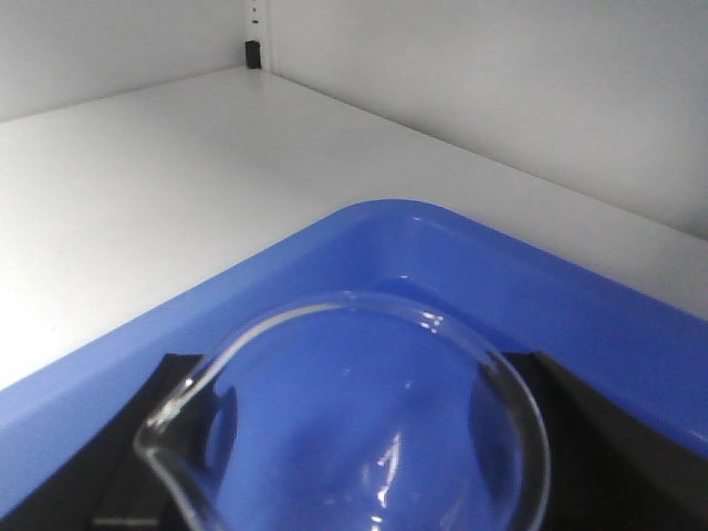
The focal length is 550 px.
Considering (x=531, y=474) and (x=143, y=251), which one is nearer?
(x=531, y=474)

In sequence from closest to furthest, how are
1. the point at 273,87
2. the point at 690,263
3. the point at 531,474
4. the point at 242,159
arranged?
the point at 531,474 < the point at 690,263 < the point at 242,159 < the point at 273,87

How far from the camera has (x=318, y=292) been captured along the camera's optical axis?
0.765 ft

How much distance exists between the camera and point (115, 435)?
0.278ft

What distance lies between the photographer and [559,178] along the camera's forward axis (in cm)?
35.4

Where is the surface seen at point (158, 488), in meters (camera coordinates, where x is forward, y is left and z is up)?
(0.074, 0.026, -0.032)

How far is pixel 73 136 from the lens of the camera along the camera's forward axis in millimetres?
390

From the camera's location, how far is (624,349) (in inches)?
8.19

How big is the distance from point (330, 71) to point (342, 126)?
0.078 metres

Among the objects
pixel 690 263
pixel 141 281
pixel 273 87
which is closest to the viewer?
pixel 141 281

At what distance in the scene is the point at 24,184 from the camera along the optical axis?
33.4 centimetres

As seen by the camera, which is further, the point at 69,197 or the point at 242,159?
the point at 242,159

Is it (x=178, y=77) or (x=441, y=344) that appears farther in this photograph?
(x=178, y=77)

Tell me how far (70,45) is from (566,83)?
1.160ft

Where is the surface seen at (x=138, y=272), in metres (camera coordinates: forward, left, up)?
(0.266, 0.103, -0.013)

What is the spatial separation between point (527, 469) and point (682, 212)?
28.3 cm

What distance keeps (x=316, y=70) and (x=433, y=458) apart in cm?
39.9

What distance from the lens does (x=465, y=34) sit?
0.360m

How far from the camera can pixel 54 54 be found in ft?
1.344

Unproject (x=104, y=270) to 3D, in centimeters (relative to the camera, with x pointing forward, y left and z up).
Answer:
(26.8, 12.0, -1.2)

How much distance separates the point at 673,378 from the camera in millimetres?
201

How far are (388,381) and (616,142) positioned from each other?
0.263 metres

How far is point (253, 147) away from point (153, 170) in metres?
0.069
